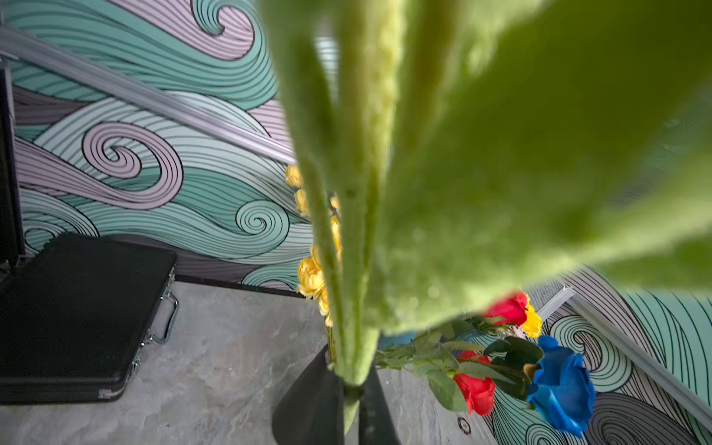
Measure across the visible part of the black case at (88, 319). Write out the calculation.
Actual span ≈ 31.1 cm
Edge pixels: (88, 236), (88, 401)
Apparent span = 401 - 236 = 165 px
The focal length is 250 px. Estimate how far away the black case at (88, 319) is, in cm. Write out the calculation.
Depth = focal length × actual span / apparent span = 250 × 31.1 / 165 = 47.1 cm
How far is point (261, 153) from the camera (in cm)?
54.4
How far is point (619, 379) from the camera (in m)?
0.59
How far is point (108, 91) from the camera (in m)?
0.42
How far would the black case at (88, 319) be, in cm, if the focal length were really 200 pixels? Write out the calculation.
Depth = focal length × actual span / apparent span = 200 × 31.1 / 165 = 37.7 cm
